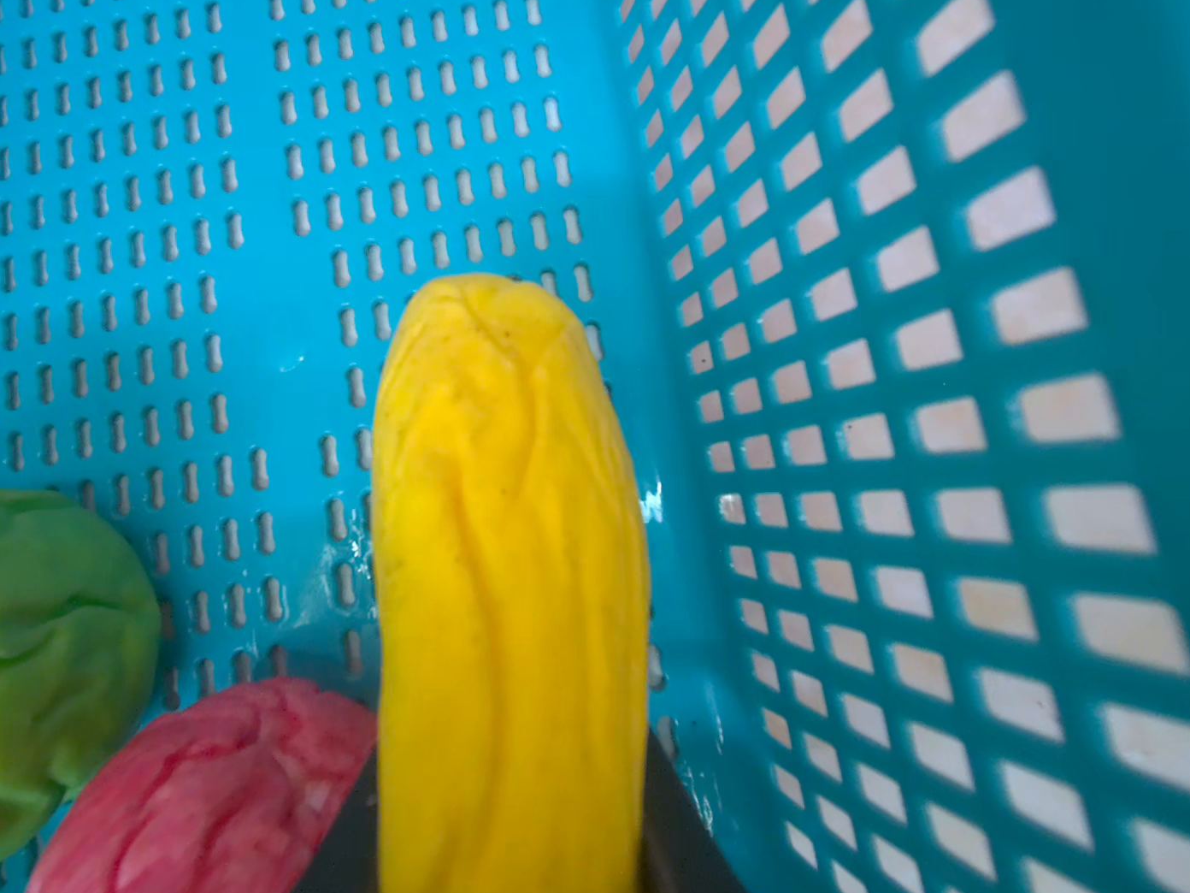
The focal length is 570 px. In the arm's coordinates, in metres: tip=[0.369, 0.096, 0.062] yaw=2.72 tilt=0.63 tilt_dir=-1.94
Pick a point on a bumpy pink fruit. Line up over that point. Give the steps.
Bumpy pink fruit: pixel (189, 838)
Spot straight below the gripper: (506, 716)
Gap right in the picture ≈ -0.048 m
Gap up in the picture ≈ -0.014 m
Picture right, in the arm's axes = (cos(yaw), sin(yaw)) = (cos(2.72), sin(2.72)) = (-0.912, 0.409)
Picture up, in the arm's axes = (-sin(yaw), cos(yaw)) = (-0.409, -0.912)
Move = gap right × picture right + gap up × picture up = -0.048 × (-0.912, 0.409) + (-0.014) × (-0.409, -0.912) = (0.050, -0.007) m
Goal = tip + move = (0.369, 0.096) + (0.050, -0.007) = (0.419, 0.089) m
Length of the move = √(0.050² + (-0.007)²) = 0.050 m
Lined up before the move (within 0.02 m)? 0.050 ≥ 0.02, so no
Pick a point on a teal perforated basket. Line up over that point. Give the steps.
Teal perforated basket: pixel (901, 165)
Spot straight below the gripper: (506, 716)
Gap right in the picture ≈ 0.053 m
Gap up in the picture ≈ 0.073 m
Picture right, in the arm's axes = (cos(yaw), sin(yaw)) = (cos(2.72), sin(2.72)) = (-0.912, 0.409)
Picture up, in the arm's axes = (-sin(yaw), cos(yaw)) = (-0.409, -0.912)
Move = gap right × picture right + gap up × picture up = 0.053 × (-0.912, 0.409) + 0.073 × (-0.409, -0.912) = (-0.078, -0.045) m
Goal = tip + move = (0.369, 0.096) + (-0.078, -0.045) = (0.291, 0.051) m
Length of the move = √((-0.078)² + (-0.045)²) = 0.090 m
Lined up before the move (within 0.02 m)? 0.090 ≥ 0.02, so no
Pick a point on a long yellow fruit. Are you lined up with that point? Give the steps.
Long yellow fruit: pixel (508, 511)
Spot straight below the gripper: (506, 716)
Gap right in the picture ≈ 0.002 m
Gap up in the picture ≈ 0.033 m
Picture right, in the arm's axes = (cos(yaw), sin(yaw)) = (cos(2.72), sin(2.72)) = (-0.912, 0.409)
Picture up, in the arm's axes = (-sin(yaw), cos(yaw)) = (-0.409, -0.912)
Move = gap right × picture right + gap up × picture up = 0.002 × (-0.912, 0.409) + 0.033 × (-0.409, -0.912) = (-0.015, -0.029) m
Goal = tip + move = (0.369, 0.096) + (-0.015, -0.029) = (0.354, 0.067) m
Length of the move = √((-0.015)² + (-0.029)²) = 0.033 m
Lined up (within 0.02 m)? 0.033 ≥ 0.02, so no
